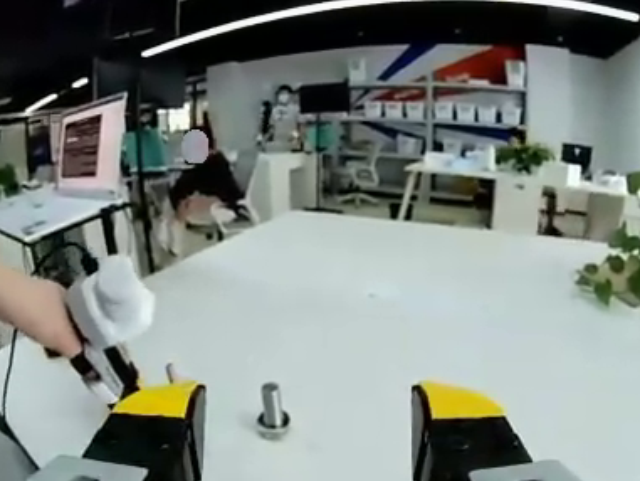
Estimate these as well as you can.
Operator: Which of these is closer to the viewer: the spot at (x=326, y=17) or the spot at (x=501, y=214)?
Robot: the spot at (x=501, y=214)
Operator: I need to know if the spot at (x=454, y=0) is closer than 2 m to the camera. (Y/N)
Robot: N
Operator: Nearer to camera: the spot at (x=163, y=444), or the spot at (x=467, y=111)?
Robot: the spot at (x=163, y=444)
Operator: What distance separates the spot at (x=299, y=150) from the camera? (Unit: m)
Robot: ~4.58 m
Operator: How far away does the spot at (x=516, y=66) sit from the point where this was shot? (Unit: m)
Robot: ~4.03 m
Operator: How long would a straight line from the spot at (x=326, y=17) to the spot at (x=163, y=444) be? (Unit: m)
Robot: ~5.95 m
